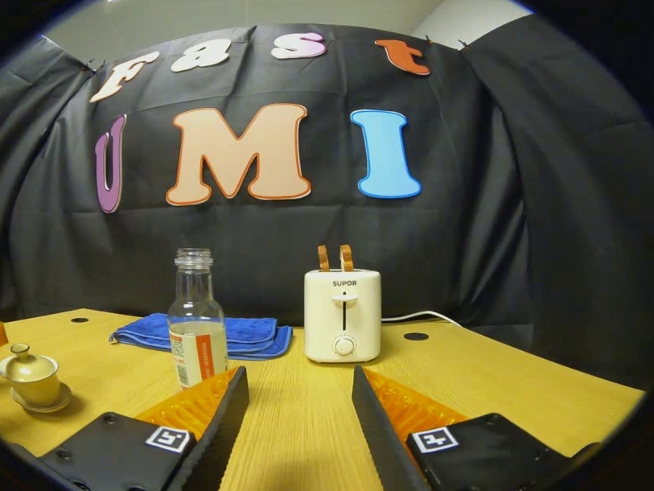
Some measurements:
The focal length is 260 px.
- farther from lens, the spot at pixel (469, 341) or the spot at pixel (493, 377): The spot at pixel (469, 341).
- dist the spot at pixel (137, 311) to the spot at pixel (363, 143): 86cm.
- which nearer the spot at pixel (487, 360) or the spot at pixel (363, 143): The spot at pixel (487, 360).
